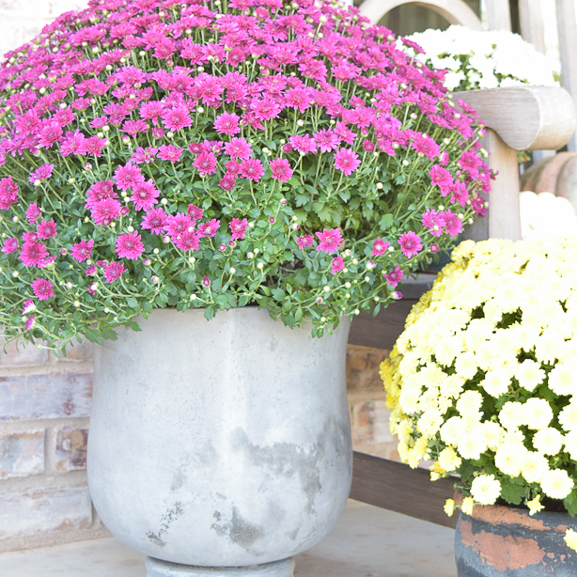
The pink mum plant located at (197,163) and the white mum plant located at (484,58) differ in depth, and the closer of them is the pink mum plant.
The depth at the spot at (437,48) is 8.2 ft.
The vector from the pink mum plant located at (197,163) to the stone urn planter located at (221,471) has a length of 1.4 ft.
From where the picture was taken, the stone urn planter located at (221,471) is about 7.0 ft away.
The distance between the camera and the spot at (422,210) comes out to 7.1 ft.
The range from the camera to the spot at (242,343) is 7.1 ft.
Relative to the camera, the spot at (101,201) sits at a depth of 6.5 ft.
The real-world distance between the spot at (437,48) and the spot at (422,210) is approximately 1.4 ft.
